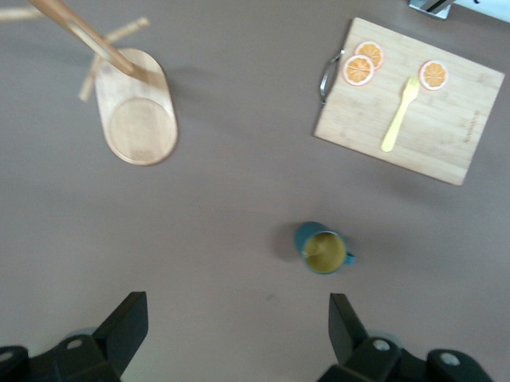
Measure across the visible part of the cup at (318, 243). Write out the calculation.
Real span ≈ 11.1 cm
Edges: (305, 223), (336, 270)
Span in pixels = √((336 - 305)² + (270 - 223)²) = 56 px
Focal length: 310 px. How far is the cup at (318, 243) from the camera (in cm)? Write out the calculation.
Distance = focal length × real span / span in pixels = 310 × 11.1 / 56 = 61.4 cm
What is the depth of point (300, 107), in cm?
61.5
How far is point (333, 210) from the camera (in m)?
0.65
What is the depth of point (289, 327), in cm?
67.0
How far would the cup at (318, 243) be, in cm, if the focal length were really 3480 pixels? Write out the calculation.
Distance = focal length × real span / span in pixels = 3480 × 11.1 / 56 = 689.8 cm
